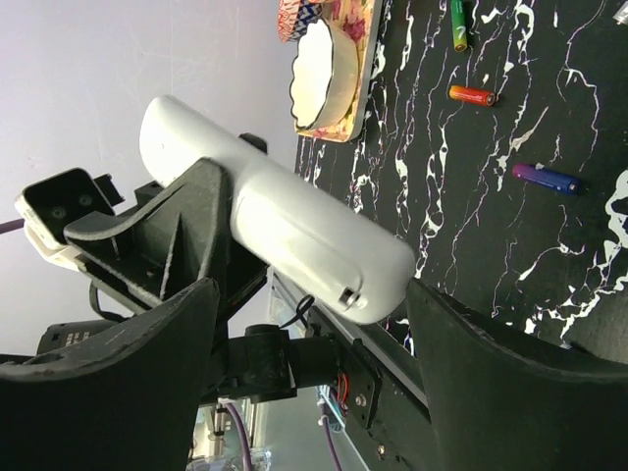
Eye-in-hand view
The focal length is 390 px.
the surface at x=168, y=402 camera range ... 98 millimeters
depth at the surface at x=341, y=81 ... 458 millimeters
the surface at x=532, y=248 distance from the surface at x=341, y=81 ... 301 millimeters
